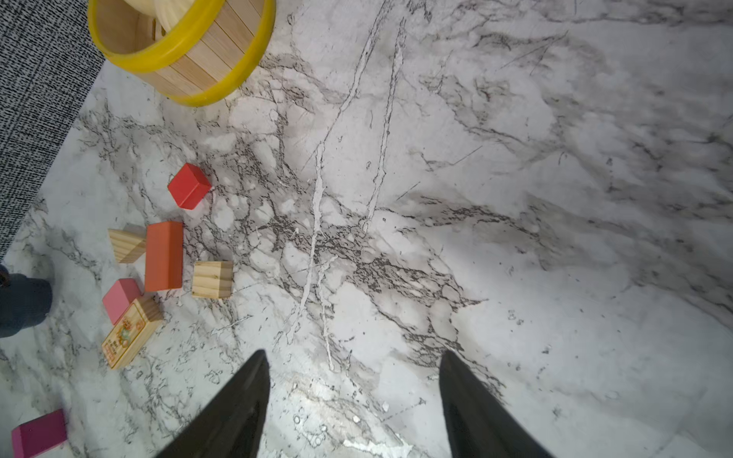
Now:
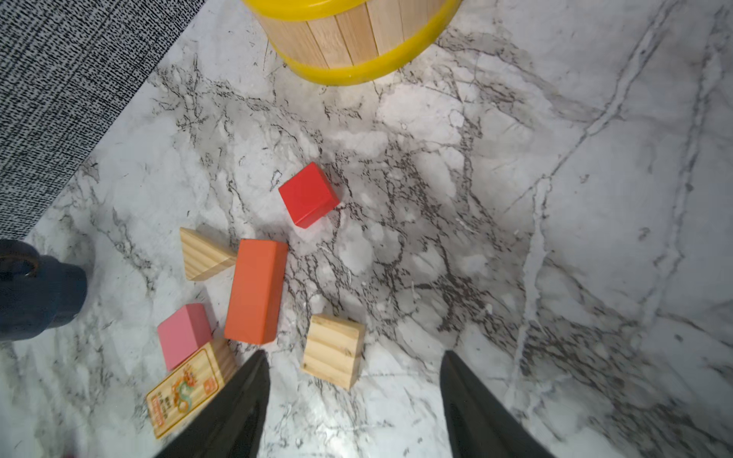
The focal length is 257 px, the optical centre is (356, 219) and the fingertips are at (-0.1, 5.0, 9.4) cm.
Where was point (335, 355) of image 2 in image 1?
[209, 280]
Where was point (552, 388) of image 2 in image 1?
[329, 266]
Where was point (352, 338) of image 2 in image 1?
[217, 267]
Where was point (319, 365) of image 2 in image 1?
[201, 289]
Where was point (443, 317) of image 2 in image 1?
[273, 243]
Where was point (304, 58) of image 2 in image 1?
[171, 92]
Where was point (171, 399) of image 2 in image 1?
[117, 341]
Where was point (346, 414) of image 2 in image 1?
[226, 318]
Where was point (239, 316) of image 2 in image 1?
[152, 275]
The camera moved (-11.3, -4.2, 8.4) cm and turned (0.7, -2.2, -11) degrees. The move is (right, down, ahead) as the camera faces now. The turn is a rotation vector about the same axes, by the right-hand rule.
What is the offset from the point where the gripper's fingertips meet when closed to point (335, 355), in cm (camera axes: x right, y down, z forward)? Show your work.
Same point in image 1: (209, 280)
Lens distortion: small
Without the rotation = (209, 280) rotated by (-0.7, 2.2, 11) degrees = (212, 254)
Parallax in x = 212 - 335 = -123 px
Pixels from centre = 212 - 356 = -144 px
Depth = (focal length * move right - pixels from centre * move ahead) / parallax = (257 * (-11.3) - (-144) * 8.4) / (-123) = (-2904.1 - (-1209.6)) / (-123) = -1694.5 / (-123) = 13.8 cm
Right of the camera ≈ -1.1 cm
Down from the camera ≈ 6.8 cm
Offset = (right, down, depth) - fingertips = (-1.1, 6.8, 13.8) - (-0.1, 5.0, 9.4) = (-1.0, 1.8, 4.4) cm
Between the fingers? no
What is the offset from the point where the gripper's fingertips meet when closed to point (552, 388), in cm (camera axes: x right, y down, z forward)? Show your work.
Same point in image 1: (329, 266)
Lens distortion: small
Without the rotation = (329, 266) rotated by (-0.7, 2.2, 11) degrees = (330, 264)
Parallax in x = 330 - 552 = -222 px
Pixels from centre = 330 - 356 = -26 px
Depth = (focal length * move right - pixels from centre * move ahead) / parallax = (257 * (-11.3) - (-26) * 8.4) / (-222) = (-2904.1 - (-218.4)) / (-222) = -2685.7 / (-222) = 12.1 cm
Right of the camera ≈ 9.3 cm
Down from the camera ≈ 7.5 cm
Offset = (right, down, depth) - fingertips = (9.3, 7.5, 12.1) - (-0.1, 5.0, 9.4) = (9.4, 2.5, 2.7) cm
Between the fingers? no
